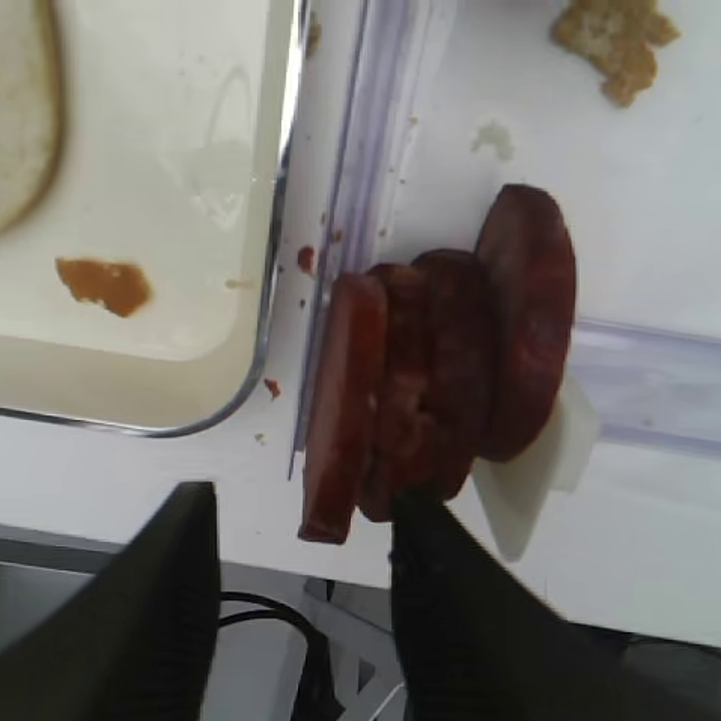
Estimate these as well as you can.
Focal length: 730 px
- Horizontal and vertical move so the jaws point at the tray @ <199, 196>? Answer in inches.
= 1.1 to the left; 1.5 up
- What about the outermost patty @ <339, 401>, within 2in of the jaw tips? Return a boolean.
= True
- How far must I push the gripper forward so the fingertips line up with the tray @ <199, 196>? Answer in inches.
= 3.6
